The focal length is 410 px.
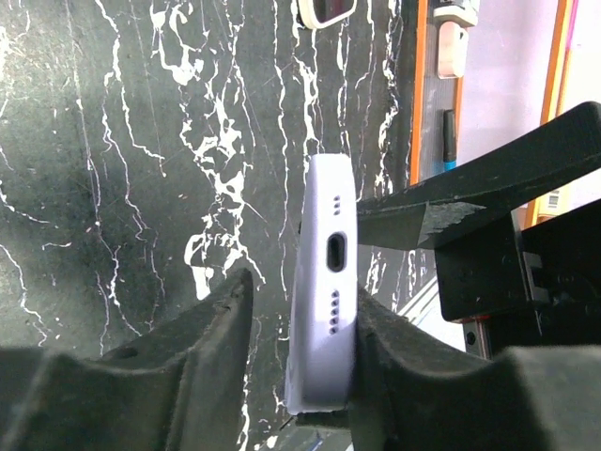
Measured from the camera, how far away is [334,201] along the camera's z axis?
0.373 feet

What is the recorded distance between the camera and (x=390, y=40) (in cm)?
44.8

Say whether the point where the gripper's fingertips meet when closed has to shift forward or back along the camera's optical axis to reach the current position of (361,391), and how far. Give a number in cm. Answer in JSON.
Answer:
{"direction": "back", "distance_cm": 6.4}

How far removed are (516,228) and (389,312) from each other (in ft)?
0.340

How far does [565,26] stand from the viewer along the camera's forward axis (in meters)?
0.421

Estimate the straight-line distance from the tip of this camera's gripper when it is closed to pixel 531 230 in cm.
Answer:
10.9

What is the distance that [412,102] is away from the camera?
51.6cm

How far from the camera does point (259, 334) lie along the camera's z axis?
1.101ft

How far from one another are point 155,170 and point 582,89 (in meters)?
0.604

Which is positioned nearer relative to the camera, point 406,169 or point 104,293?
point 104,293

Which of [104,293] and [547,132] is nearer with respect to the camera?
[547,132]

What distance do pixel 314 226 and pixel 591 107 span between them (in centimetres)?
10.8

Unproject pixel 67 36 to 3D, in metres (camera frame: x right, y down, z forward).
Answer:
(-0.105, -0.085, 0.182)

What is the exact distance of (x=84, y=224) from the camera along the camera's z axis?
0.202 m

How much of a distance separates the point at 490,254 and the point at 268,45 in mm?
209

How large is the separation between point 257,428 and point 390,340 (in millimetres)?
318

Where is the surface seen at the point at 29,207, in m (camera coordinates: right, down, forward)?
(-0.121, -0.008, 0.180)

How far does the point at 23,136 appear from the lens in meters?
0.173

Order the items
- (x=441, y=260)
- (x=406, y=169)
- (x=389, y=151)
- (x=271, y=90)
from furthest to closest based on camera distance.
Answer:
(x=406, y=169) > (x=389, y=151) > (x=271, y=90) > (x=441, y=260)

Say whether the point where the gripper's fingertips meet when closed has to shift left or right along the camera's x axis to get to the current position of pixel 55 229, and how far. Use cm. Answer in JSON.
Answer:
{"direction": "left", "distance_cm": 11.3}

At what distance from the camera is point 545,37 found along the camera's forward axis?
1.871 ft

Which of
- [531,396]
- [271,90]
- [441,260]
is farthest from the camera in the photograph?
[271,90]

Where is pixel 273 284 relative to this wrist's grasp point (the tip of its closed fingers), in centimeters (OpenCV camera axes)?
(-1.9, 3.0, 19.1)

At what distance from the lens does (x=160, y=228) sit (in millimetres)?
239

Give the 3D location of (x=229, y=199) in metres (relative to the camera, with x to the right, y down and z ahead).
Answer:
(-0.049, -0.018, 0.282)

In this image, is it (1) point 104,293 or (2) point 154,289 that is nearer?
(1) point 104,293

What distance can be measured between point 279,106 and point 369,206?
0.552ft
